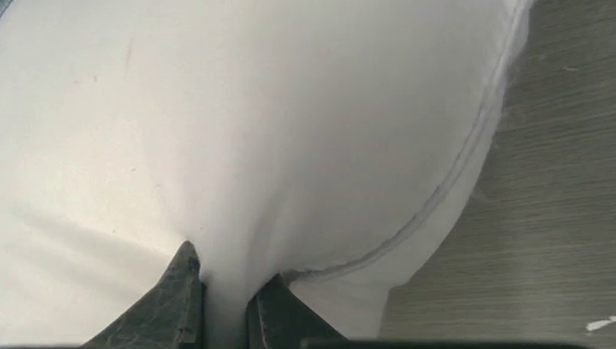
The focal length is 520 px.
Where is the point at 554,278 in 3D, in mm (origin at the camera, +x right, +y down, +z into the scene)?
(164, 71, 372)

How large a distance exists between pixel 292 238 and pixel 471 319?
31.0cm

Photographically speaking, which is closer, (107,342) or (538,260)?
(107,342)

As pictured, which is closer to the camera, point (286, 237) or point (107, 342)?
point (107, 342)

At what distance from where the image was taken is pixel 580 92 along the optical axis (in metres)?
0.371

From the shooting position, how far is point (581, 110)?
0.370 meters

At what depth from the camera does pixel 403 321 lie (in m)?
0.410

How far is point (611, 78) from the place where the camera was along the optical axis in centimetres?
36.4

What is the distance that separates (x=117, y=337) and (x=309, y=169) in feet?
0.202

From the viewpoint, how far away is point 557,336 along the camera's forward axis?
0.370 metres

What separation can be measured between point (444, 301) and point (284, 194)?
0.312 metres

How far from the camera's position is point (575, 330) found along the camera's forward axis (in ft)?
1.199

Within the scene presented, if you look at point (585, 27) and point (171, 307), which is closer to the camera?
point (171, 307)

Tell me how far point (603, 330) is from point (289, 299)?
33.2 cm

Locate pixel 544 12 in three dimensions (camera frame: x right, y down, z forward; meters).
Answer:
(0.158, -0.109, 0.380)

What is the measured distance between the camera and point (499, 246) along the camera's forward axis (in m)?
0.386

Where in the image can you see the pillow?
(215,107)

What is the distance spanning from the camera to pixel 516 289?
381 millimetres
